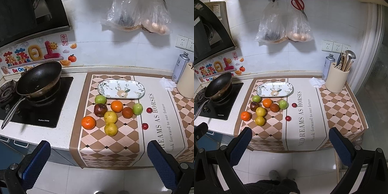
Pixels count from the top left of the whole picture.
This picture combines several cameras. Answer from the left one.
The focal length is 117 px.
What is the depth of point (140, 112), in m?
0.547
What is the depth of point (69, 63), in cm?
78.6
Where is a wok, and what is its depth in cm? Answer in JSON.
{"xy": [38, 79], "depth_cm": 69.4}
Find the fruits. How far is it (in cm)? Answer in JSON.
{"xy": [111, 113], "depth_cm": 51.5}
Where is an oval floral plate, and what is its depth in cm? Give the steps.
Location: (138, 85)
Edge pixels: (97, 88), (144, 89)
Size in the image = √((144 − 97)² + (89 − 88)²) = 47 px
Physical size ≈ 28.0 cm
Depth = focal length × physical size / size in the image = 117 × 28.0 / 47 = 69.7 cm
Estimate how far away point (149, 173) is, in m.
1.005
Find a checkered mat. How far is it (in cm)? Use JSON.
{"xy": [111, 145], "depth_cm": 48.1}
